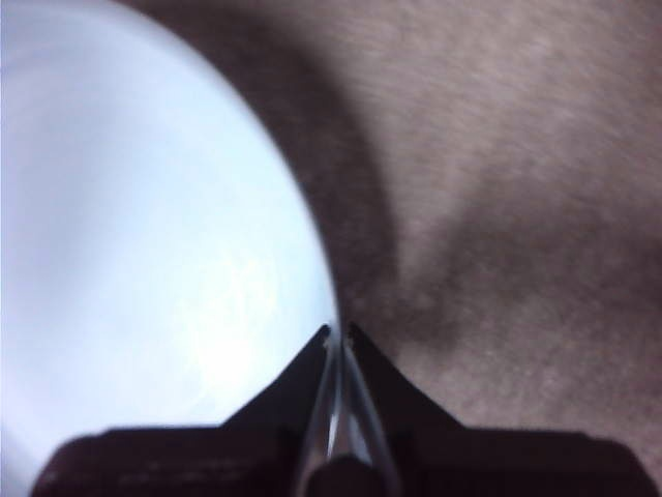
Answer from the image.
<question>For the surface at (181, 397) and the surface at (603, 118), which is farther from the camera?</question>
<answer>Checking the surface at (181, 397) against the surface at (603, 118), the farther from the camera turns out to be the surface at (181, 397).</answer>
<question>The blue plate @ (156, 229) or the surface at (538, 74): which one is nearer the camera?</question>
<answer>Of the blue plate @ (156, 229) and the surface at (538, 74), the one in front from the camera's view is the surface at (538, 74).</answer>
<question>Depth reading at the surface at (369, 270)? (Unit: millimetres) No need to be exact.</question>
<answer>From where the picture was taken, the surface at (369, 270) is about 142 millimeters away.</answer>
<question>How far off is the surface at (547, 177) from whoever took this picture? (Unit: millimetres) No need to be exact.</question>
<answer>From where the picture was taken, the surface at (547, 177) is about 122 millimeters away.</answer>
